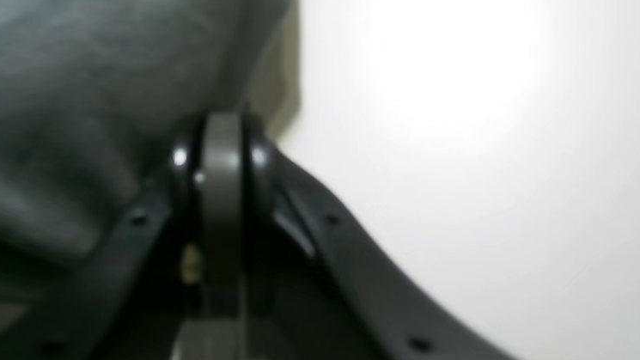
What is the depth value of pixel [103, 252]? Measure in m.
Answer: About 0.069 metres from the camera.
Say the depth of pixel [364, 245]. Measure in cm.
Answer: I'd estimate 7.8 centimetres.
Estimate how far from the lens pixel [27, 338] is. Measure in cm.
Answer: 5.3 centimetres.
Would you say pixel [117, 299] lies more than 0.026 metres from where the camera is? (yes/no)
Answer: yes
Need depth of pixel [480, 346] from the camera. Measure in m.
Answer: Somewhere near 0.062 metres.
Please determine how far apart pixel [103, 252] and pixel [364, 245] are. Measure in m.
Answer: Estimated: 0.042 metres.
